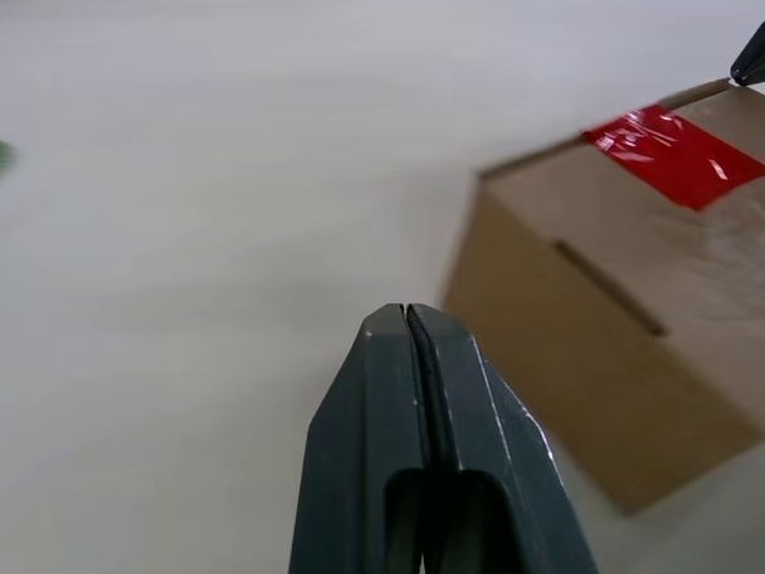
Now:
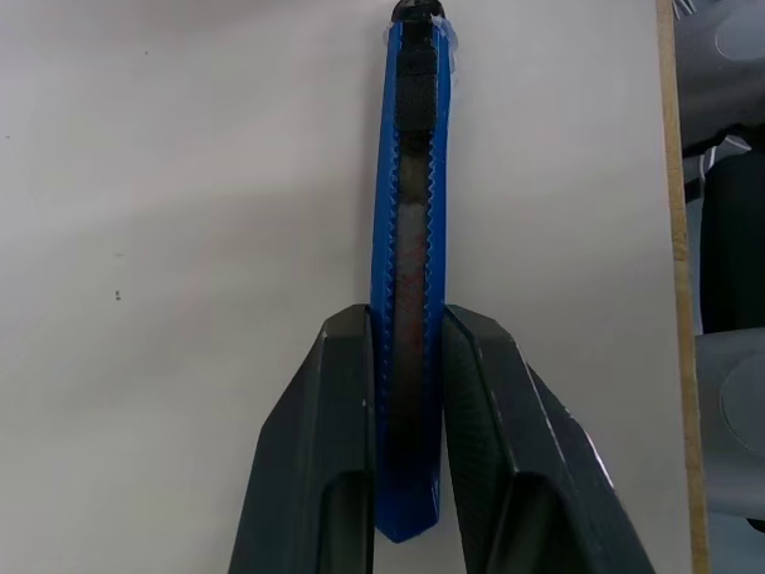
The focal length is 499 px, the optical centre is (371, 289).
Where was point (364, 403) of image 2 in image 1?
on the gripper
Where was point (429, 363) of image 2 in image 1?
moved
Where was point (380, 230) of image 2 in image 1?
moved
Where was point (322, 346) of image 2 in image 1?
on the gripper
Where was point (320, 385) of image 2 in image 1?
on the gripper
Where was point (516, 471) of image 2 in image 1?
on the gripper
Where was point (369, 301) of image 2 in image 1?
moved
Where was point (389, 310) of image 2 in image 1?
moved
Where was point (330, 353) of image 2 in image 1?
on the gripper
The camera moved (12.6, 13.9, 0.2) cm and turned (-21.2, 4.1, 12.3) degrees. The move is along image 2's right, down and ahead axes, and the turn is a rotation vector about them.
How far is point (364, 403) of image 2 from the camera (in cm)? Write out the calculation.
In image 1: it moves with the camera, so can't triangulate
Depth by eye ≈ 6.6 cm
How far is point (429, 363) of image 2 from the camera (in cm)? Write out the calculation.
In image 1: it moved, so can't triangulate
Depth by eye ≈ 9.0 cm
